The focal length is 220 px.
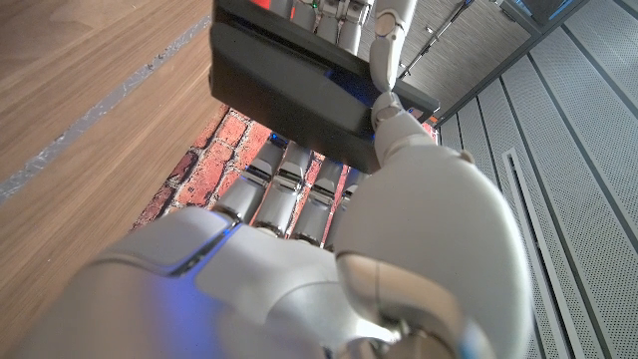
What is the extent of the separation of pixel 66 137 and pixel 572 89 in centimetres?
198.4

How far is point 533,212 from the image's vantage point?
1.16 meters

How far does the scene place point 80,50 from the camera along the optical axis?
21.5 cm

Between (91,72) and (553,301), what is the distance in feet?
5.09

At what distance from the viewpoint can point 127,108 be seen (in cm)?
30.1

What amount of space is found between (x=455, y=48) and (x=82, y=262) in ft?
7.21

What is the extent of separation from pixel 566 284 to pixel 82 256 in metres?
1.57

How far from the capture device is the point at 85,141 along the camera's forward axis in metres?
0.26

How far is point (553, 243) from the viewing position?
1044 mm

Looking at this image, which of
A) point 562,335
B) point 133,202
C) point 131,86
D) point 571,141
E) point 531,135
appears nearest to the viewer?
point 131,86

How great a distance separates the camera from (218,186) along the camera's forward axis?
54.4 centimetres

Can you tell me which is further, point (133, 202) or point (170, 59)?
point (133, 202)

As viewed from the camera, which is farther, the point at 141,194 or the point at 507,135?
the point at 507,135

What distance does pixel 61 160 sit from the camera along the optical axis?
242mm

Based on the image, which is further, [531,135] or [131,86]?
[531,135]

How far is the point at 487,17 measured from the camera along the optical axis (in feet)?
4.88

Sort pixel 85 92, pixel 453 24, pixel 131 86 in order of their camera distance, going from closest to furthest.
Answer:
pixel 85 92, pixel 131 86, pixel 453 24

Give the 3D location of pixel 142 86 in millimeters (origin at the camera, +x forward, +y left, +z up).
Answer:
(311, 254, 131)

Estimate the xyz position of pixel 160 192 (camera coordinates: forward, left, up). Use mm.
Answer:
(489, 358, -12)

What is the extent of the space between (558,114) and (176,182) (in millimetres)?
1852

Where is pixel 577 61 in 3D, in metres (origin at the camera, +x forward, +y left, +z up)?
(1.250, -1.435, 0.656)

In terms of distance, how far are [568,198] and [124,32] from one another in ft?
5.35

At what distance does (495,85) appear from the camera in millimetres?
1727
